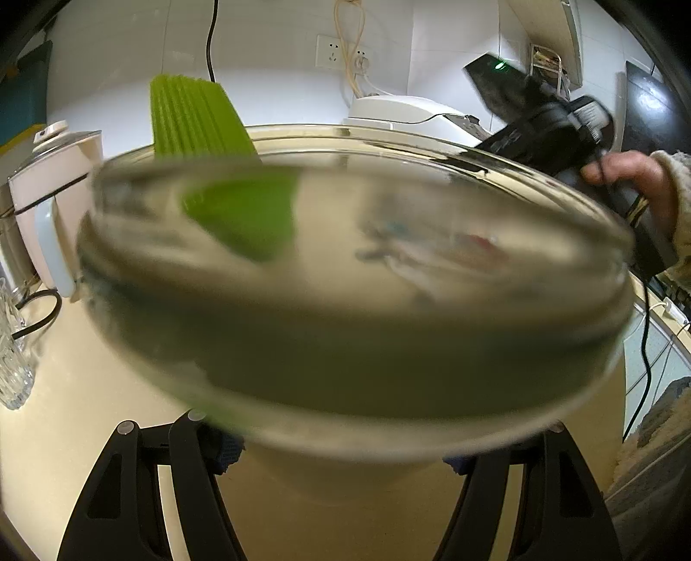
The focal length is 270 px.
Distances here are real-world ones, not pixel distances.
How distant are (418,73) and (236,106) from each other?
0.536 m

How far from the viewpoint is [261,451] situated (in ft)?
0.434

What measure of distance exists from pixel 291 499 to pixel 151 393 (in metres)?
0.122

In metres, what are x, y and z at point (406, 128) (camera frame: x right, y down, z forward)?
(0.119, -0.288, 0.396)

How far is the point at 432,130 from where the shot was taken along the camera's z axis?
0.369 metres

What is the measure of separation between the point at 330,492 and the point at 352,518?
0.067 feet

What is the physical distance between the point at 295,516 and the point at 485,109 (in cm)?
79.6

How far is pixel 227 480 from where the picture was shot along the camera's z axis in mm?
114

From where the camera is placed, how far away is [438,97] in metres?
0.553

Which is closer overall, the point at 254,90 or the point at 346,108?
the point at 254,90

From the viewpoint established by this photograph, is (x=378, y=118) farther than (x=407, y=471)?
Yes

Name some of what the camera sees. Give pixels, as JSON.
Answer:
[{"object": "glass jar", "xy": [353, 294]}]

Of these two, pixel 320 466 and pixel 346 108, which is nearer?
pixel 320 466

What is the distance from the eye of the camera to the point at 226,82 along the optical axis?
0.344 meters

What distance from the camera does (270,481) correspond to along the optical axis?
118 millimetres

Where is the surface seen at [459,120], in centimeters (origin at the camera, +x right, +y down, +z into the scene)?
(21.4, -30.5, 36.5)

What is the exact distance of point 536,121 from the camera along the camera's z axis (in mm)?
103

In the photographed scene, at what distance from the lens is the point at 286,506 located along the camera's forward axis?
0.351 ft
